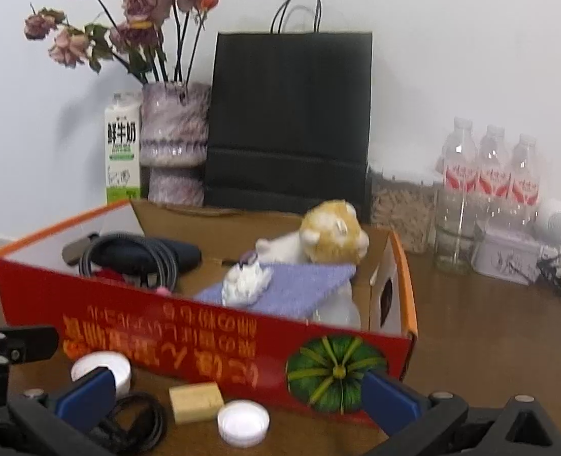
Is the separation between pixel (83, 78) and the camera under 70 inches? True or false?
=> True
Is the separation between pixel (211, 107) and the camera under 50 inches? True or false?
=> True
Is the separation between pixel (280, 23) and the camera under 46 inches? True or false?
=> True
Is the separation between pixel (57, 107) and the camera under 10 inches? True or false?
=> False
